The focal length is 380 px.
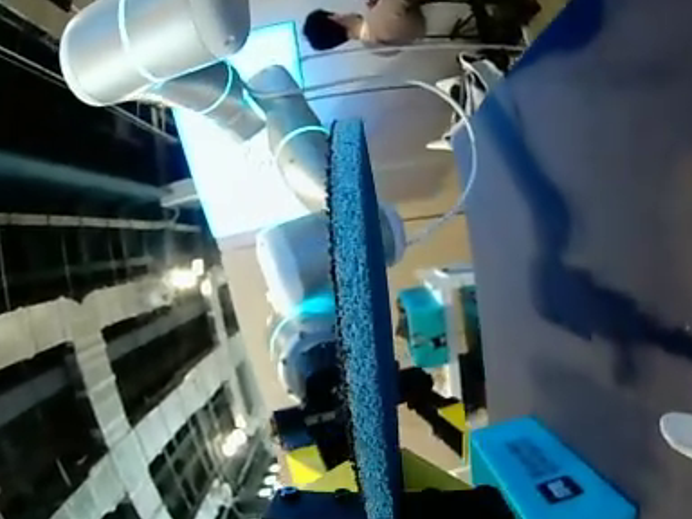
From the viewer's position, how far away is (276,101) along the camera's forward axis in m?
0.557

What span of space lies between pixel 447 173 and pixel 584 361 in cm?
181.3

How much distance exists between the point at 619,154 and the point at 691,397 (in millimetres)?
271

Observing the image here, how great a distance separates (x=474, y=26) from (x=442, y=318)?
65.68 inches

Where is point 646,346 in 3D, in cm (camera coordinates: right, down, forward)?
(32.5, 8.7, 31.3)

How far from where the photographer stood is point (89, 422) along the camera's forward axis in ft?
12.023

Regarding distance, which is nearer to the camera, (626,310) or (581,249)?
(626,310)

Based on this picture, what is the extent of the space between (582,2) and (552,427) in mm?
667

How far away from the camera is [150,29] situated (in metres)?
0.253

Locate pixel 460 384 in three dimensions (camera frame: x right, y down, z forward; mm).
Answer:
(552, 605, 1719)

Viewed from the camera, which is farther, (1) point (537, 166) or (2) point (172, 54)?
(1) point (537, 166)

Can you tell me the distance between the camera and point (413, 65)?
189.9 centimetres

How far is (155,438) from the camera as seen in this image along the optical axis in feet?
15.356

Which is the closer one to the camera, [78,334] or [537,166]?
[537,166]

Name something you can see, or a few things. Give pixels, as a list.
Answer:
- insole (359, 402)

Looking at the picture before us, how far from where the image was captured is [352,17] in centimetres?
160.5

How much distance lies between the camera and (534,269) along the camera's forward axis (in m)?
0.601

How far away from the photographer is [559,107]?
1.422 feet
